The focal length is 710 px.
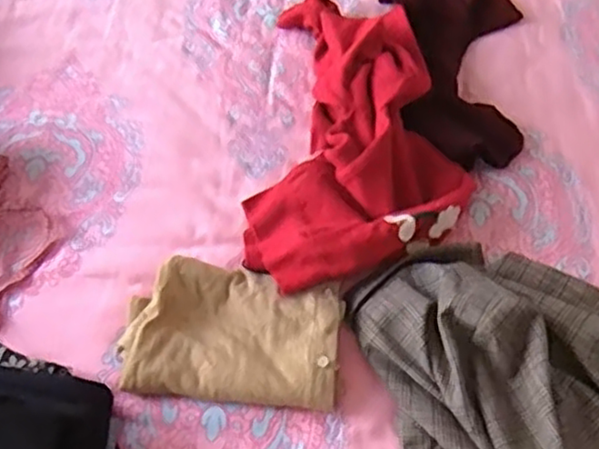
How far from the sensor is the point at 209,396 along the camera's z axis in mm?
771

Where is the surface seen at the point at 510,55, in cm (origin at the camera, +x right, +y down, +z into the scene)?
(32.5, -26.0, 109.1)

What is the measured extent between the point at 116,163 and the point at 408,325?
462 mm

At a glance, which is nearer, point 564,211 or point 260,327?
point 260,327

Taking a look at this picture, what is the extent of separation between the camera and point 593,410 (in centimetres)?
74.6

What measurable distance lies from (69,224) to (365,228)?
382 mm

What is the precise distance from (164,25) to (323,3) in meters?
0.262

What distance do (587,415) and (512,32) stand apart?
63.4cm

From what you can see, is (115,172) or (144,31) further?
(144,31)

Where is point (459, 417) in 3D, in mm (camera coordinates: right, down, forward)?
(166, 200, 732)

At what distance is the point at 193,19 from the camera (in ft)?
3.782

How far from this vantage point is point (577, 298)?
0.841 m

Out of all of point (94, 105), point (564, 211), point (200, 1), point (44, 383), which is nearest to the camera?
point (44, 383)

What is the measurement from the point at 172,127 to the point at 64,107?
16.7 centimetres

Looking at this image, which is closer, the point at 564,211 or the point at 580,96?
the point at 564,211

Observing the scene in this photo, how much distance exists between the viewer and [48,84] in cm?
106.4

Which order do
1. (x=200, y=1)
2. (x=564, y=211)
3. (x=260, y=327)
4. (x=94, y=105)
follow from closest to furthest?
1. (x=260, y=327)
2. (x=564, y=211)
3. (x=94, y=105)
4. (x=200, y=1)

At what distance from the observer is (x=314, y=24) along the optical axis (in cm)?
107.5

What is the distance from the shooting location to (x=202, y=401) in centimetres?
77.6

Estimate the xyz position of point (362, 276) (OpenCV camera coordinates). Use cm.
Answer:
(7.6, 6.4, 85.8)

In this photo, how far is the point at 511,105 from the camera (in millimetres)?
1029

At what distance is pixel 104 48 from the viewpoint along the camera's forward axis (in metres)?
1.106

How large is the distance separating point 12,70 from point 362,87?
541mm
